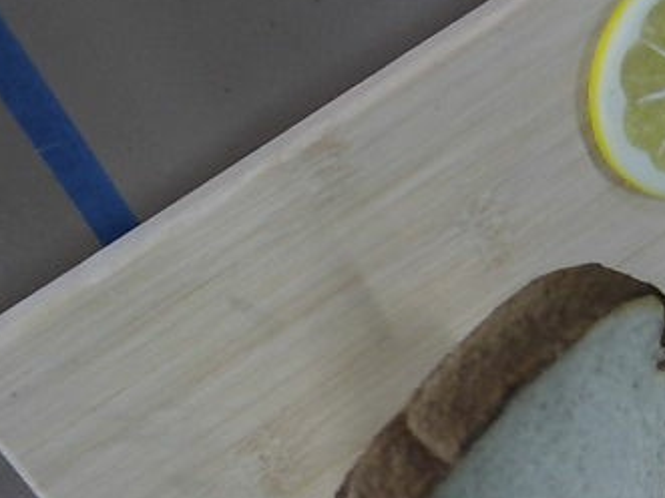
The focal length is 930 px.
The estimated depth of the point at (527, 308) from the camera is 16 cm.
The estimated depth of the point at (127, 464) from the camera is 21 cm.
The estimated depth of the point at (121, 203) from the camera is 21 cm.
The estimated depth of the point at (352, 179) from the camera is 21 cm.
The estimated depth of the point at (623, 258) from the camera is 24 cm.
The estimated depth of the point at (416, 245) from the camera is 22 cm.
